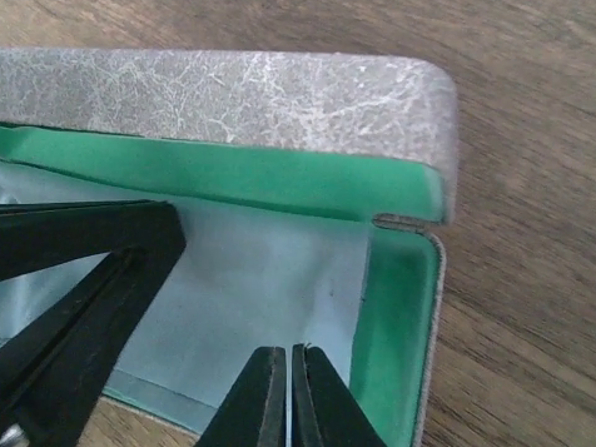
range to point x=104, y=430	15.8 cm.
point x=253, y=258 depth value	13.8 cm.
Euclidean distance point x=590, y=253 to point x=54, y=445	13.8 cm.
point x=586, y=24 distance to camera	15.2 cm.
